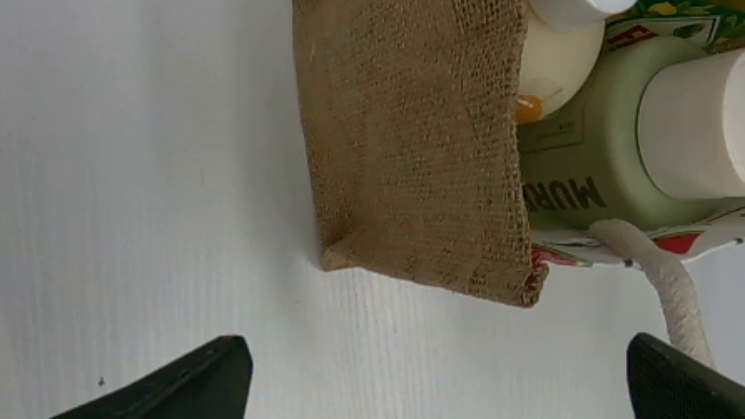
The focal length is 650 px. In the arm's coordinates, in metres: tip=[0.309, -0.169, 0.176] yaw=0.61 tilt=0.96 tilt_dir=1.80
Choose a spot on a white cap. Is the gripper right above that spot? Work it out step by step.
White cap: at (722, 117)
Spot straight below the gripper: (265, 310)
Gap right in the image ≈ 0.098 m
Gap up in the image ≈ 0.063 m
Image right, in the arm's axes = (cos(yaw), sin(yaw)) = (cos(0.61), sin(0.61)) = (0.820, 0.573)
Image up, in the arm's axes = (-sin(yaw), cos(yaw)) = (-0.573, 0.820)
Move = gap right · image right + gap up · image up = 0.098 · (0.820, 0.573) + 0.063 · (-0.573, 0.820) = (0.044, 0.108) m
Goal = tip + move = (0.309, -0.169) + (0.044, 0.108) = (0.353, -0.061) m
Length of the move = √(0.044² + 0.108²) = 0.117 m
Lined up (within 0.02 m)? 0.117 ≥ 0.02, so no
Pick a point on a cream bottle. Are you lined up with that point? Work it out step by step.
Cream bottle: at (674, 129)
Spot straight below the gripper: (265, 310)
Gap right in the image ≈ 0.095 m
Gap up in the image ≈ 0.063 m
Image right, in the arm's axes = (cos(yaw), sin(yaw)) = (cos(0.61), sin(0.61)) = (0.820, 0.573)
Image up, in the arm's axes = (-sin(yaw), cos(yaw)) = (-0.573, 0.820)
Move = gap right · image right + gap up · image up = 0.095 · (0.820, 0.573) + 0.063 · (-0.573, 0.820) = (0.042, 0.106) m
Goal = tip + move = (0.309, -0.169) + (0.042, 0.106) = (0.351, -0.063) m
Length of the move = √(0.042² + 0.106²) = 0.114 m
Lined up (within 0.02 m)? 0.114 ≥ 0.02, so no
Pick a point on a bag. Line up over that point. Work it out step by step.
Bag: at (410, 24)
Spot straight below the gripper: (265, 310)
Gap right in the image ≈ 0.018 m
Gap up in the image ≈ 0.094 m
Image right, in the arm's axes = (cos(yaw), sin(yaw)) = (cos(0.61), sin(0.61)) = (0.820, 0.573)
Image up, in the arm's axes = (-sin(yaw), cos(yaw)) = (-0.573, 0.820)
Move = gap right · image right + gap up · image up = 0.018 · (0.820, 0.573) + 0.094 · (-0.573, 0.820) = (-0.039, 0.087) m
Goal = tip + move = (0.309, -0.169) + (-0.039, 0.087) = (0.270, -0.082) m
Length of the move = √((-0.039)² + 0.087²) = 0.095 m
Lined up before moving (within 0.02 m)? 0.095 ≥ 0.02, so no
